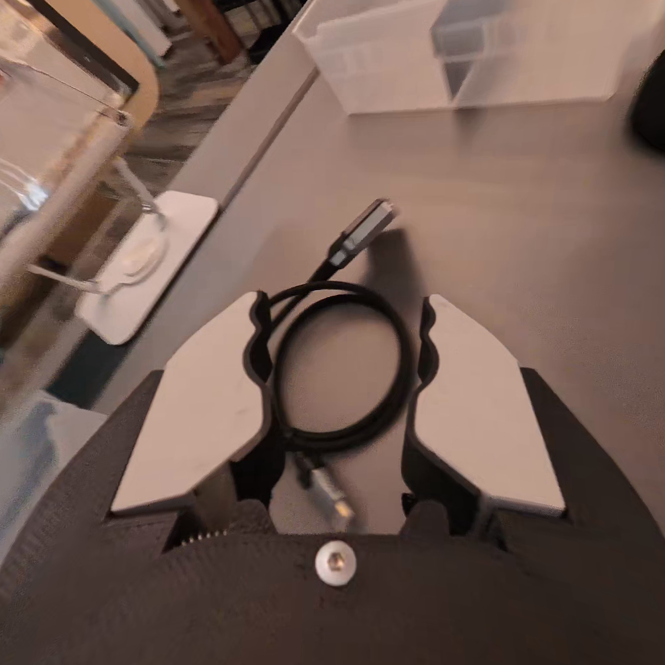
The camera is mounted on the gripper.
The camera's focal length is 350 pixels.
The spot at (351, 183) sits 36.2 centimeters from the camera.
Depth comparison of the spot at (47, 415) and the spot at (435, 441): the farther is the spot at (47, 415).
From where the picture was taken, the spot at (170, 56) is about 346.4 centimeters away.
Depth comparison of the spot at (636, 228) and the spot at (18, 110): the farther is the spot at (18, 110).
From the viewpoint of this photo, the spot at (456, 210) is 28.7 centimeters away.
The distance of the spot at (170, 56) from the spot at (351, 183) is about 435.8 centimeters.
